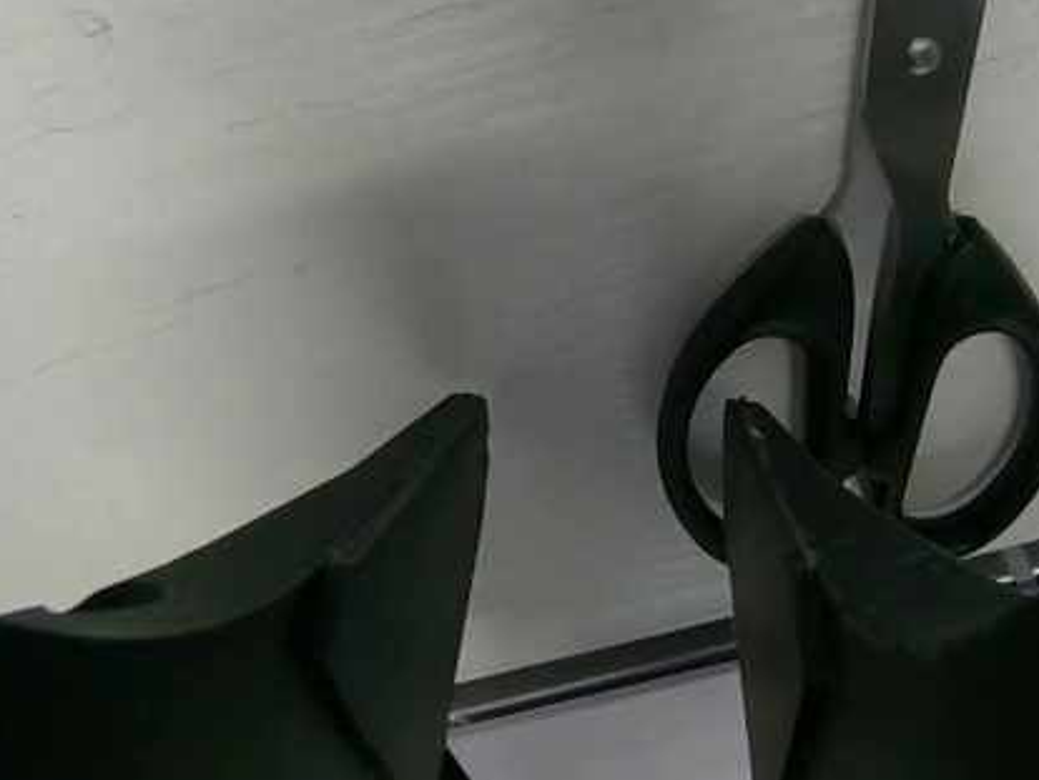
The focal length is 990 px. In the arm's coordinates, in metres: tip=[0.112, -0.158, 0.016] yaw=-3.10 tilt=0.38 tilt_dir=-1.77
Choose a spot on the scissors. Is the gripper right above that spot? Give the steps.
Scissors: pixel (947, 284)
Where the gripper would land: (598, 396)
Error right in the picture ≈ 0.050 m
Error up in the picture ≈ 0.022 m
Picture right, in the arm's axes = (cos(yaw), sin(yaw)) = (cos(-3.10), sin(-3.10)) = (-0.999, -0.042)
Picture up, in the arm's axes = (-sin(yaw), cos(yaw)) = (0.042, -0.999)
Move = error right × picture right + error up × picture up = 0.050 × (-0.999, -0.042) + 0.022 × (0.042, -0.999) = (-0.049, -0.024) m
New position = tip + move = (0.112, -0.158) + (-0.049, -0.024) = (0.063, -0.182) m
Length of the move = √((-0.049)² + (-0.024)²) = 0.055 m
Lined up (within 0.02 m)? 0.055 ≥ 0.02, so no
